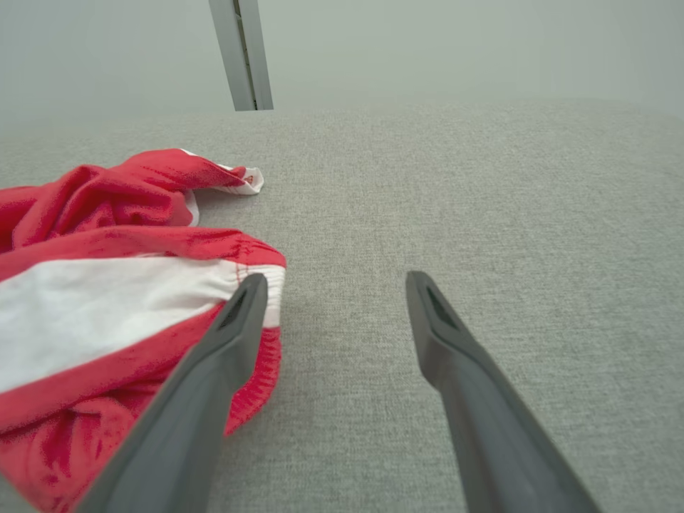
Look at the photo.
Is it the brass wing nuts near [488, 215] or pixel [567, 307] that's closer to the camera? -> No brass wing nuts in this image.
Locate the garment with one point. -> [45, 298]
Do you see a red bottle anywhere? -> No.
